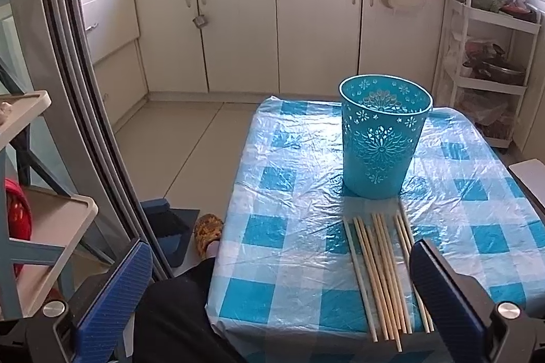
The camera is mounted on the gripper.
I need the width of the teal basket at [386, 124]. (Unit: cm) 11.0 cm
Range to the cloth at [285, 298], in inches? 13.6 in
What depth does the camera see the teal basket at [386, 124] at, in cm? 39.0 cm
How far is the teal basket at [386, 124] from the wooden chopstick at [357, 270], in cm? 18.6 cm
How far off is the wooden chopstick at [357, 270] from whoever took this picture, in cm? 37.1 cm
